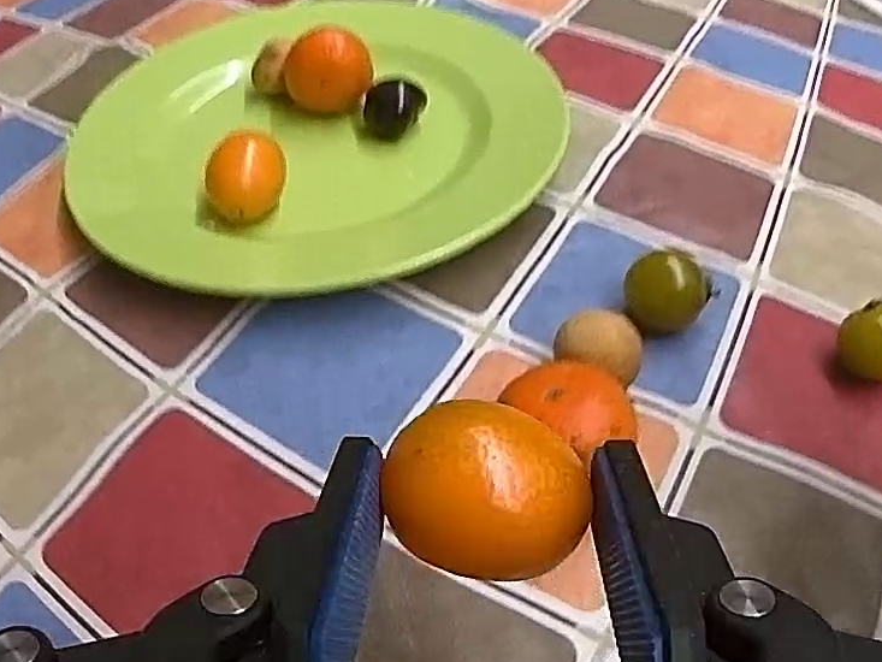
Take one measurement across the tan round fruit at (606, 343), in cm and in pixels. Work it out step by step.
Actual size ≈ 2.6 cm
Edge pixels: (561, 325), (641, 357)
Size in pixels = √((641 - 561)² + (357 - 325)²) = 86 px
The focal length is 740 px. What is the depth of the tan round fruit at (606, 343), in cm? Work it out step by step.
Distance = focal length × actual size / size in pixels = 740 × 2.6 / 86 = 22.4 cm
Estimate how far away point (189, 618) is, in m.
0.071
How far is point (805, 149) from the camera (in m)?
0.335
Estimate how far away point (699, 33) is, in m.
0.419
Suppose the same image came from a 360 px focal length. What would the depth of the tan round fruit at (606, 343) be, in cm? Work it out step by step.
Distance = focal length × actual size / size in pixels = 360 × 2.6 / 86 = 10.9 cm
